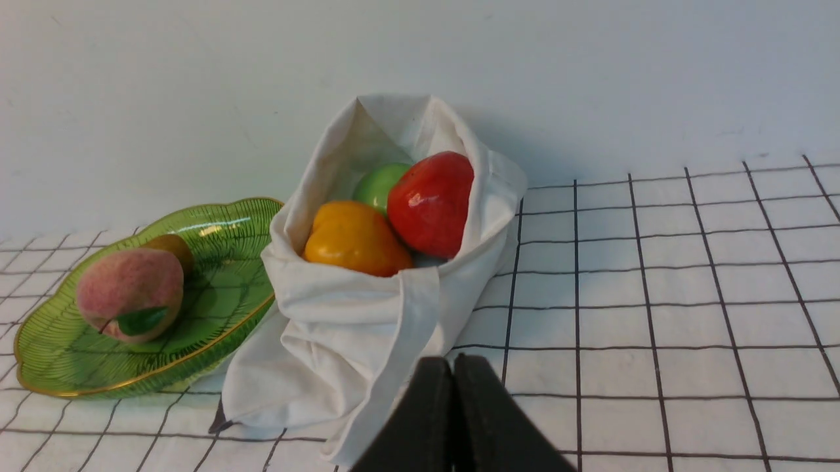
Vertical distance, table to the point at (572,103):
0.080m
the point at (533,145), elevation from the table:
0.042m
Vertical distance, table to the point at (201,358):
0.035m
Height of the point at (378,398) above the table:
0.062m
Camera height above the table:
0.320m
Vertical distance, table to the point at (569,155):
0.027m
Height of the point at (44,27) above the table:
0.227m
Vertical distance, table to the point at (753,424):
0.000m
